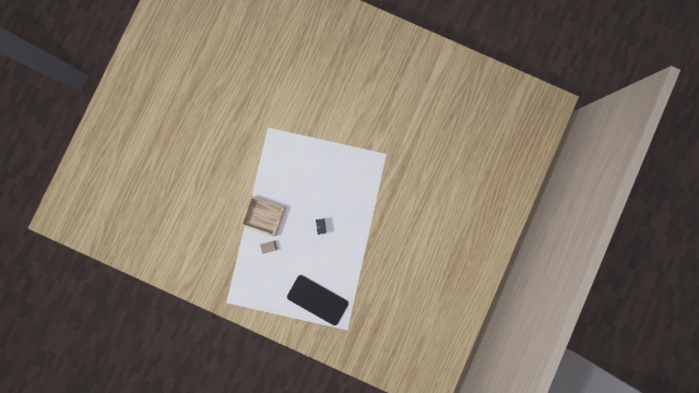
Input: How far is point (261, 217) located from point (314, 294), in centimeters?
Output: around 23 cm
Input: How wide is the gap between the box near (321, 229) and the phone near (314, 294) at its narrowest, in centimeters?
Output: around 11 cm
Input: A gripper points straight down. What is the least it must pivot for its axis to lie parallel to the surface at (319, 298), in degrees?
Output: around 90 degrees
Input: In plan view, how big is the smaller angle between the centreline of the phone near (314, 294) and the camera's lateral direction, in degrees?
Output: around 29 degrees
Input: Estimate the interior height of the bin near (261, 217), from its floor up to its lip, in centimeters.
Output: around 4 cm
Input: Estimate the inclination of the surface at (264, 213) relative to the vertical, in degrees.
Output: around 90 degrees
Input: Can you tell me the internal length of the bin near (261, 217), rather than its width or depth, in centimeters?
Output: around 8 cm
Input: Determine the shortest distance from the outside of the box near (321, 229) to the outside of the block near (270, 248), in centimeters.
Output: around 11 cm
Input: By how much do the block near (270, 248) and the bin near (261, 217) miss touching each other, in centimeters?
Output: around 1 cm
